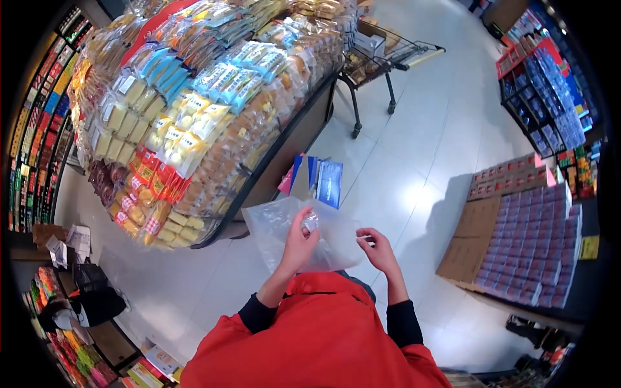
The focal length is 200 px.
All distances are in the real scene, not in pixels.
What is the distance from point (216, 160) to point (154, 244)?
1.276 ft

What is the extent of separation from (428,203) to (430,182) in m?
0.211

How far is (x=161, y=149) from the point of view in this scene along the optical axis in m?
0.486

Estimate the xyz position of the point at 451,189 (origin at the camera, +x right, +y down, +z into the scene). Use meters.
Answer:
(1.413, -0.040, 1.620)

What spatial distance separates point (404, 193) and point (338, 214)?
639 mm

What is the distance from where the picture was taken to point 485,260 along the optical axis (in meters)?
0.987

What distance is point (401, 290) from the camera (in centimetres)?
43.0

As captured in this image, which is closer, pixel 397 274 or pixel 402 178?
pixel 397 274

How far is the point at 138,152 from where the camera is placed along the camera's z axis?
50.0 centimetres

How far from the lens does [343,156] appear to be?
1.665 m

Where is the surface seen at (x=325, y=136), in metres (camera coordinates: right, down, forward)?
(0.134, -0.484, 1.662)

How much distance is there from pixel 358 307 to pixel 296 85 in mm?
769

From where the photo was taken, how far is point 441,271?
138.7cm

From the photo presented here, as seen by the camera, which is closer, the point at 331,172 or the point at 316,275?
the point at 316,275

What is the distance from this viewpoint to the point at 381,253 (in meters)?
0.481

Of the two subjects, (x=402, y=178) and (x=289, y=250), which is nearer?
(x=289, y=250)

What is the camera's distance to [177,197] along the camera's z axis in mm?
529

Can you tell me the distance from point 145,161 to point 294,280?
644mm

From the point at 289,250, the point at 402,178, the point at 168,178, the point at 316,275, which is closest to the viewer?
the point at 289,250

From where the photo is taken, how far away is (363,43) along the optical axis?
1.020 m

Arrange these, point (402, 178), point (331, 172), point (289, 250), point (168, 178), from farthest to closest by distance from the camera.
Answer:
point (402, 178), point (331, 172), point (168, 178), point (289, 250)

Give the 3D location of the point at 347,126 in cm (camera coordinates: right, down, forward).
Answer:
(32.9, -57.6, 162.9)

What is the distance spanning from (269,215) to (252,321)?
33.5 cm
